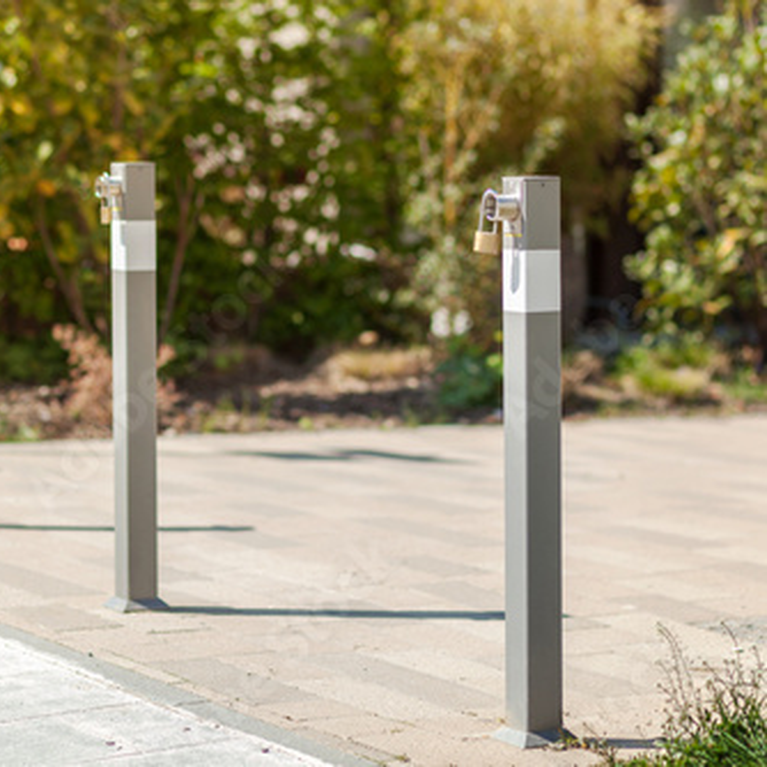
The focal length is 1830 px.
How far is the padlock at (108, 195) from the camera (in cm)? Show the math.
Endpoints: (105, 172), (105, 225)
True size ~ 16.6 cm
Apparent size = 225 - 172 = 53 px
Distance from the camera = focal length * true size / apparent size = 1830 * 16.6 / 53 = 573.2 cm
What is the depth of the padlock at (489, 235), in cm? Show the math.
Endpoints: (482, 211), (482, 254)
True size ~ 10.1 cm
Apparent size = 254 - 211 = 43 px
Distance from the camera = focal length * true size / apparent size = 1830 * 10.1 / 43 = 429.8 cm
